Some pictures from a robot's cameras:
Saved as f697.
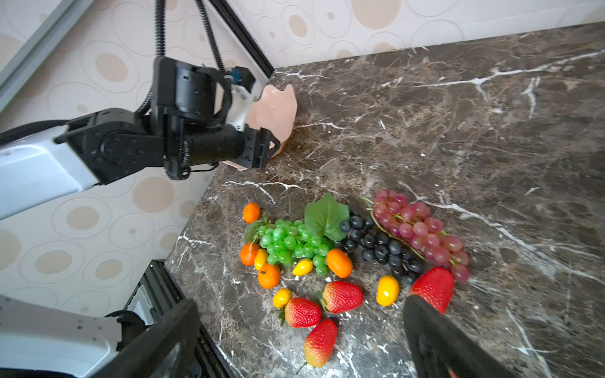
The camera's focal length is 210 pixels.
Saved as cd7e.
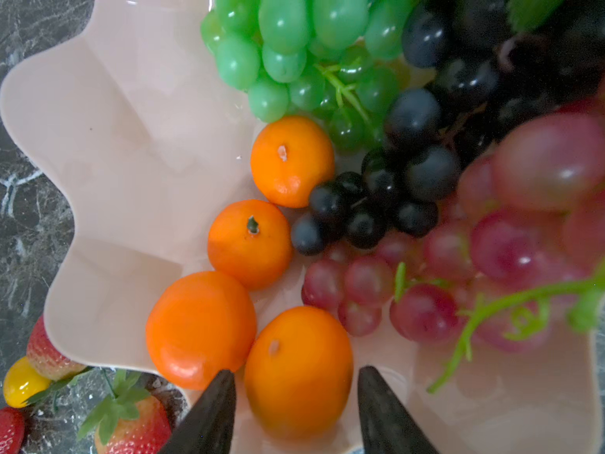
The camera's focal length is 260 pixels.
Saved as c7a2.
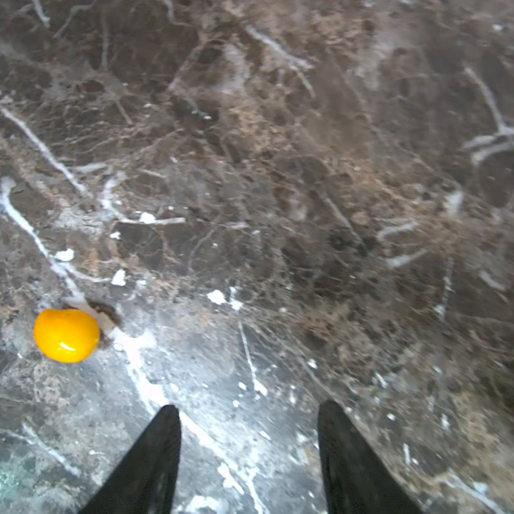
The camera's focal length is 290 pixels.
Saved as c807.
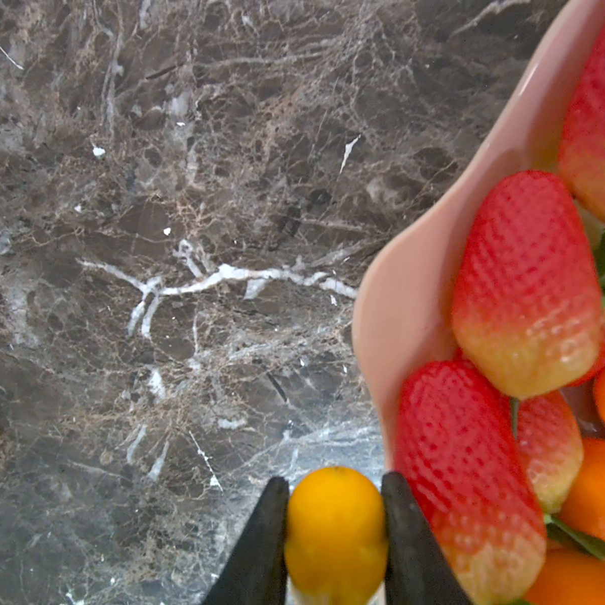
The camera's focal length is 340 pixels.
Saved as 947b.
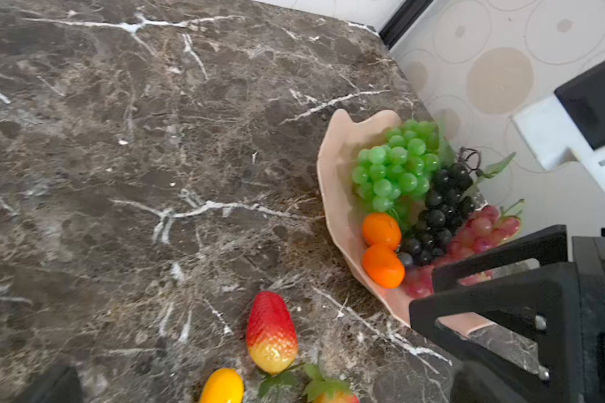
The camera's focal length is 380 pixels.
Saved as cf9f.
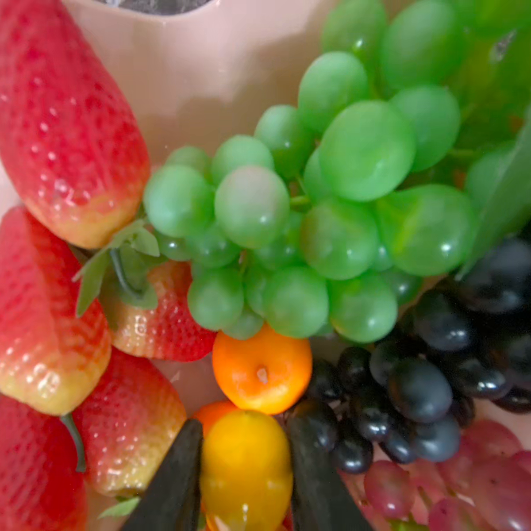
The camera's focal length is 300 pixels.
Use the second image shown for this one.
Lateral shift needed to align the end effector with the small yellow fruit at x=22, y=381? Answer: I'd say 18.7 centimeters left.
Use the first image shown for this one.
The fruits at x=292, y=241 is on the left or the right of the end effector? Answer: Left!
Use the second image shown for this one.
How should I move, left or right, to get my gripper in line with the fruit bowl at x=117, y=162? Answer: The answer is left.
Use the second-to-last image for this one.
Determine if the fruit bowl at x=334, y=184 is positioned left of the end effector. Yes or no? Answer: no
